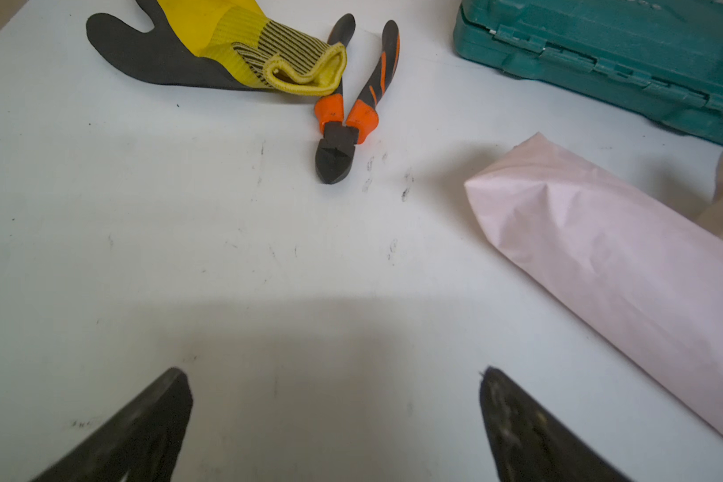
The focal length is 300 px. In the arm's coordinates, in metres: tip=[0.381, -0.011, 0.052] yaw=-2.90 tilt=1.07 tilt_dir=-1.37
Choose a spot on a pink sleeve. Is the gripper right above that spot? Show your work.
Pink sleeve: at (623, 273)
Going straight down, the gripper lands at: (328, 396)
Offset right in the picture ≈ 0.122 m
Offset up in the picture ≈ 0.039 m
Picture right, in the arm's axes = (cos(yaw), sin(yaw)) = (cos(-2.90), sin(-2.90)) = (-0.971, -0.239)
Picture up, in the arm's axes = (-sin(yaw), cos(yaw)) = (0.239, -0.971)
Move = offset right × picture right + offset up × picture up = 0.122 × (-0.971, -0.239) + 0.039 × (0.239, -0.971) = (-0.109, -0.067) m
New position = tip + move = (0.381, -0.011) + (-0.109, -0.067) = (0.272, -0.078) m
Length of the move = √((-0.109)² + (-0.067)²) = 0.128 m
Lined up (within 0.02 m)? 0.128 ≥ 0.02, so no
